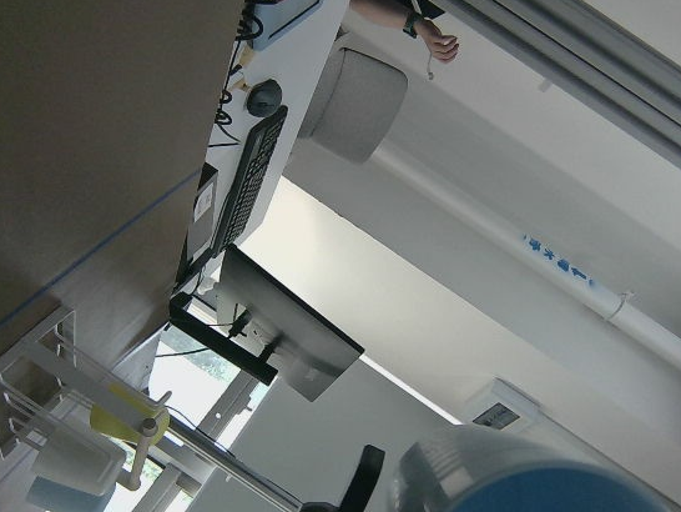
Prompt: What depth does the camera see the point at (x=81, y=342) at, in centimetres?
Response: 80.1 cm.

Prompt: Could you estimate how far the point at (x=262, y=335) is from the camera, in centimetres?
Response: 125.9 cm.

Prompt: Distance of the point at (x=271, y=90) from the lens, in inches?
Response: 44.5 in.

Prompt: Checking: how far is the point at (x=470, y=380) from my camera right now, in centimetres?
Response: 272.2 cm.

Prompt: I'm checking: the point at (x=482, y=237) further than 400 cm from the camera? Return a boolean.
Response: False

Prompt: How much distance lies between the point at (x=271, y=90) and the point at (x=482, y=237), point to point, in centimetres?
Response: 169.3 cm.

